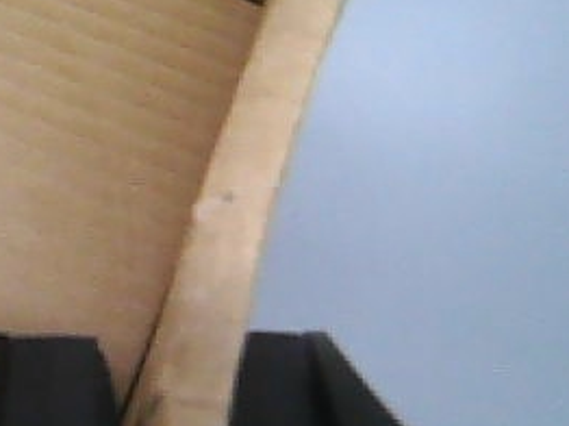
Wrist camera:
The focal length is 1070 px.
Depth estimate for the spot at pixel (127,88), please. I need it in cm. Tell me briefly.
Somewhere near 30.3 cm.

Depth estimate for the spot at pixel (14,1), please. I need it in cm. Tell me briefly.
Somewhere near 30.6 cm.

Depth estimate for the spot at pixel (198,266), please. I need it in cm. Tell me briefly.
Somewhere near 9.4 cm.

